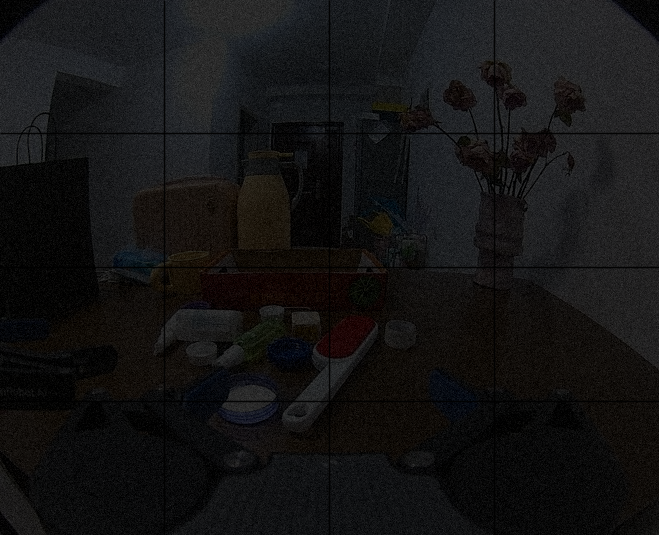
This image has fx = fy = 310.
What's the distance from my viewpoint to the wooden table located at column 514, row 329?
48.2 cm

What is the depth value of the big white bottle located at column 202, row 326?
37.4 cm

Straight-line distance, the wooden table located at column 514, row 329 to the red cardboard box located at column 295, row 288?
40.3 cm

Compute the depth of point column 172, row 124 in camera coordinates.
252.4 cm

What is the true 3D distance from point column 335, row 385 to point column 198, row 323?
19.9 cm

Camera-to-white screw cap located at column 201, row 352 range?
36.5 cm

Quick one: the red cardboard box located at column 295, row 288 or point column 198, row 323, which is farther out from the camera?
the red cardboard box located at column 295, row 288

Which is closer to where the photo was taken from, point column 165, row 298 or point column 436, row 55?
point column 165, row 298

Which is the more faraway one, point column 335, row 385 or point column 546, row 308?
point column 546, row 308

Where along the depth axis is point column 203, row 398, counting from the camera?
10.3 cm

